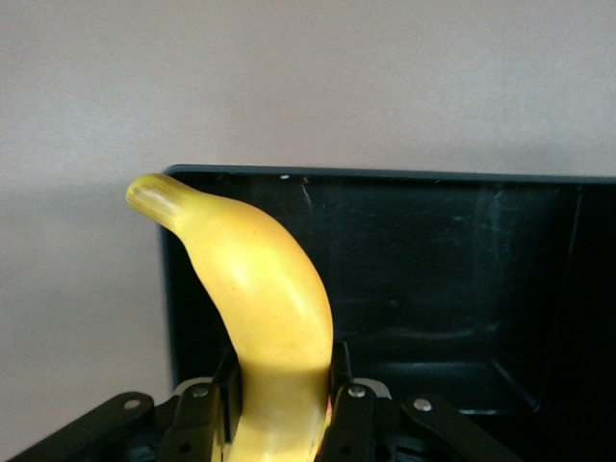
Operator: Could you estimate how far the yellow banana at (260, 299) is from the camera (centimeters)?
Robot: Roughly 13.1cm.
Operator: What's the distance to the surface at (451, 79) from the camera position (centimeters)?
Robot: Roughly 28.5cm.
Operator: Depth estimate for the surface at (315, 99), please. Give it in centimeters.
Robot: Roughly 28.8cm.
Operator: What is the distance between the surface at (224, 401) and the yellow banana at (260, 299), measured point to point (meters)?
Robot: Roughly 0.035m.
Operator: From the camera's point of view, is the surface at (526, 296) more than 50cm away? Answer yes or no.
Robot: No.
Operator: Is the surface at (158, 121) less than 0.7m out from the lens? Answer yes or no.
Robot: Yes.
